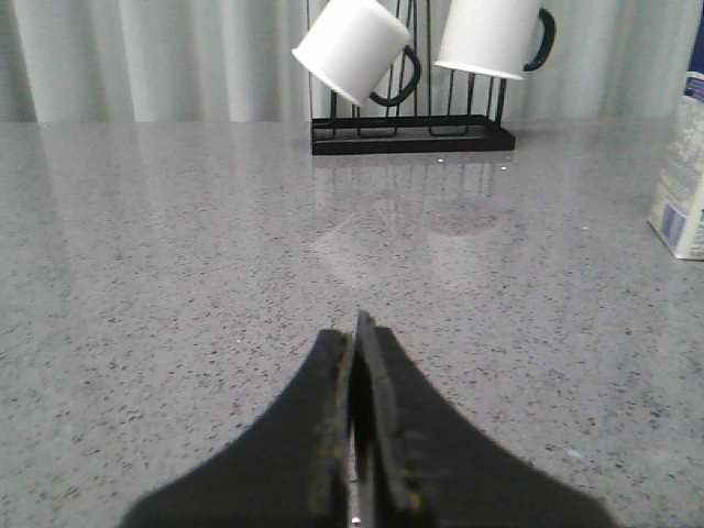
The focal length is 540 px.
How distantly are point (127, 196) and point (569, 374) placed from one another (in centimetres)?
37.8

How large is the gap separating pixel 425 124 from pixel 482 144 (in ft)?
0.339

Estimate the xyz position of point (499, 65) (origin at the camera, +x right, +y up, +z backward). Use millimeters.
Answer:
(143, 171, -529)

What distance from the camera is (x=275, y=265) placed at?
0.347 metres

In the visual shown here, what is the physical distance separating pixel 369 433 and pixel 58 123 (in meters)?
0.772

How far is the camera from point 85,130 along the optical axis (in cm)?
68.7

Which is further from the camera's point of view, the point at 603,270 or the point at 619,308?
the point at 603,270

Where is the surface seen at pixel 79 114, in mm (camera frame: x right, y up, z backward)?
(-364, 169, -729)

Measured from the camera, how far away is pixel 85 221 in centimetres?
41.5

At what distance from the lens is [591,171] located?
1.769 feet

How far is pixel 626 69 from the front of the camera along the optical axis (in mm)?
754

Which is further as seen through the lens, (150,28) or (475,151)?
(150,28)

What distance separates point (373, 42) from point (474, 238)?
0.234m

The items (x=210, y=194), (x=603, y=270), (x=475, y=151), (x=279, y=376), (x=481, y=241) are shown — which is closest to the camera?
(x=279, y=376)

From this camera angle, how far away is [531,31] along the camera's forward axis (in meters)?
0.535

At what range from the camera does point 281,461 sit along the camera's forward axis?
0.063m

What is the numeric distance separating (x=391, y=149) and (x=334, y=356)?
1.694 feet

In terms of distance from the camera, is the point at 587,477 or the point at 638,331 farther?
the point at 638,331

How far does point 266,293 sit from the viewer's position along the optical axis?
0.314m

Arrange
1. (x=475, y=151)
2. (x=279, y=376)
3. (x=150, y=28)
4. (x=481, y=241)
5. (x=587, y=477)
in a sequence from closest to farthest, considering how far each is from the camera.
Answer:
1. (x=587, y=477)
2. (x=279, y=376)
3. (x=481, y=241)
4. (x=475, y=151)
5. (x=150, y=28)

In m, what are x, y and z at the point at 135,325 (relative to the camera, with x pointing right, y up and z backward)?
(-0.113, -0.043, -0.284)

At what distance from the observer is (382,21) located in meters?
0.506

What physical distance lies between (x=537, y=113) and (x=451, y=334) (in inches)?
22.86
